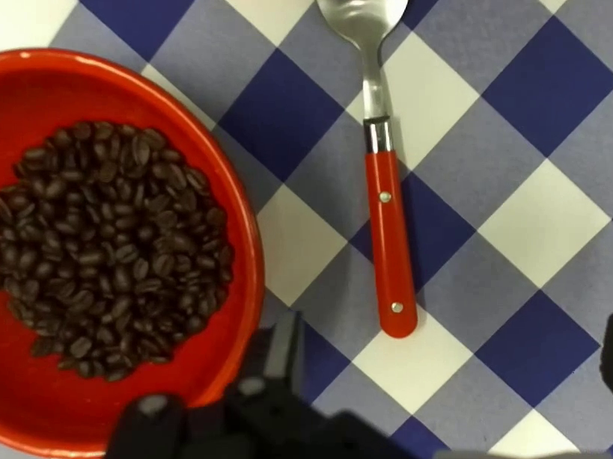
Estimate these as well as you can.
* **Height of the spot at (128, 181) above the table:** 20 millimeters
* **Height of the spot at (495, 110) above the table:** 0 millimeters
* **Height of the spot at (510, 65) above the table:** 0 millimeters
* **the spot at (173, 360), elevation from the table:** 18 millimeters
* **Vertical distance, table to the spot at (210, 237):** 18 millimeters
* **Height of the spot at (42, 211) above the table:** 19 millimeters
